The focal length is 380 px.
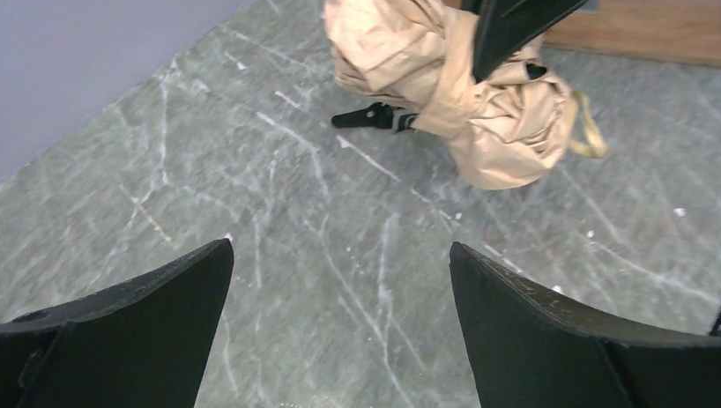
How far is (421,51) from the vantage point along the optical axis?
0.667ft

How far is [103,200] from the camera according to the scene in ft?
1.468

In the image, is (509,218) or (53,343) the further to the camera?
(509,218)

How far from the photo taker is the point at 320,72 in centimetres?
52.1

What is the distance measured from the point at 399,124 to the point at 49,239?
0.432 m

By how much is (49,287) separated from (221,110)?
0.281 metres

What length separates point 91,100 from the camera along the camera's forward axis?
0.489 m

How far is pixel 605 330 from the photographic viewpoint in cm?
6.7

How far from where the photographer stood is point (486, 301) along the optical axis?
0.108 meters

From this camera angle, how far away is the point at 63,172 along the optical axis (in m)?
0.465

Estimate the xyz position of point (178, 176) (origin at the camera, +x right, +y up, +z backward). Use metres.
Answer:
(-0.221, 0.033, -0.458)

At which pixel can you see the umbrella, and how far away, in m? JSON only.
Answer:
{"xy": [458, 89], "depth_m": 0.230}

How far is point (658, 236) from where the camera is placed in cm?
41.3

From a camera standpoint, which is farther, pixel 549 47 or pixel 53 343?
pixel 549 47

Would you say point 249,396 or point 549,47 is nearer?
point 249,396

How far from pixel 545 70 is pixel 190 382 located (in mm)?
259

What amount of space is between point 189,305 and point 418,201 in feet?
1.144

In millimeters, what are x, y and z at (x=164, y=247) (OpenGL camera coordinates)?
(-220, -48, -422)
